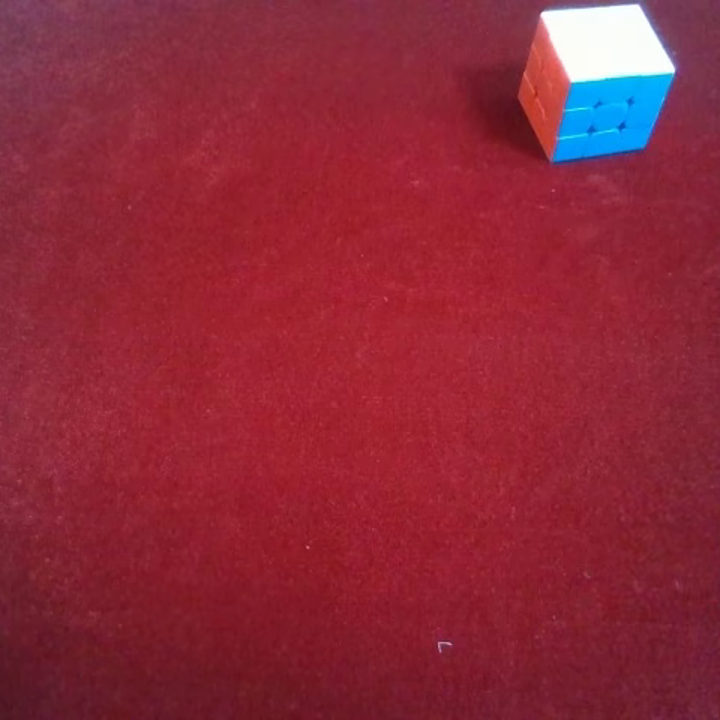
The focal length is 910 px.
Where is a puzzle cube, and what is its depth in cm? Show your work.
Pixel: (597, 78)
Opposite edges: (521, 88), (673, 77)
Apparent size = sqrt((673 - 521)^2 + (88 - 77)^2) = 152 px
Physical size: about 8.2 cm
Depth = focal length * physical size / apparent size = 910 * 8.2 / 152 = 49.1 cm
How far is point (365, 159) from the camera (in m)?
0.503
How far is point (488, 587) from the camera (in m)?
0.372
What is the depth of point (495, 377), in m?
0.428
